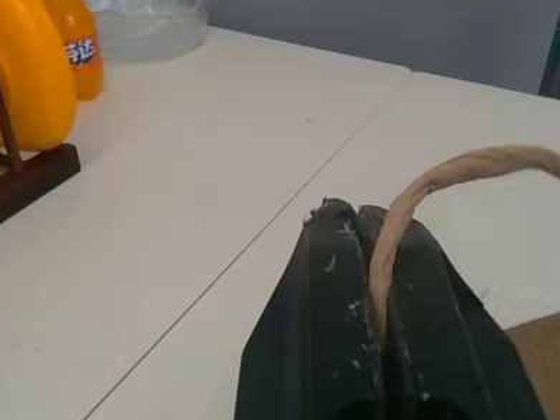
Q: Where along the depth axis is pixel <82, 356>, counting from the camera?
A: 12.3 in
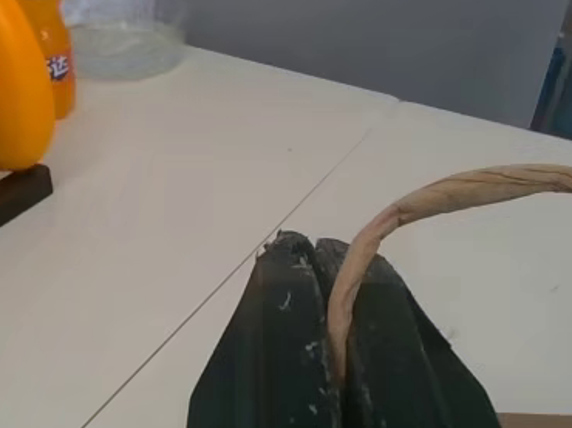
Q: Where along the depth axis is pixel <367, 292>, counting from the camera?
A: 2.9 in
